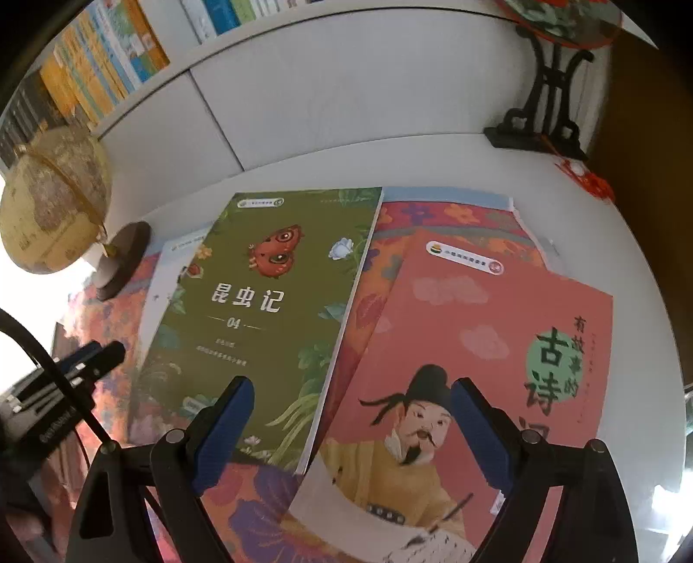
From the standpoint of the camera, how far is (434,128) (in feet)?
0.921

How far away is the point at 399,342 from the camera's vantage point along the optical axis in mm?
152

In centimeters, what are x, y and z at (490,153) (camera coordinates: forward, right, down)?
(25.0, 16.3, -15.1)

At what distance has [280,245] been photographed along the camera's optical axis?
8.22 inches

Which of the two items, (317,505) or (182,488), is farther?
(317,505)

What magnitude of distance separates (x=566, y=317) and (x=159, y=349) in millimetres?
310

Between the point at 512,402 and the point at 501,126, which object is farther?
the point at 501,126

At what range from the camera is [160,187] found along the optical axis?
318 millimetres

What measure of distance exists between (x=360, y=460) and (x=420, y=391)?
0.169ft

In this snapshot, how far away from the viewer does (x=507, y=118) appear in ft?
0.773

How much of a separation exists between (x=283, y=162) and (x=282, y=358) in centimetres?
25.3

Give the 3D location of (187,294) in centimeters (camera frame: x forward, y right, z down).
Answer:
(20.4, -13.8, 0.8)

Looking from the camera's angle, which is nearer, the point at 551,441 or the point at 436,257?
the point at 551,441

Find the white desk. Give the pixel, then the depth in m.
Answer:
(433,165), 0.251 m

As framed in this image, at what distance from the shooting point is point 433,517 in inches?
3.80

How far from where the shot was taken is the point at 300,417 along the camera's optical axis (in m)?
0.131

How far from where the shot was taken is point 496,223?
19.1 centimetres

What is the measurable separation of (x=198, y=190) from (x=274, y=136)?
0.464 feet
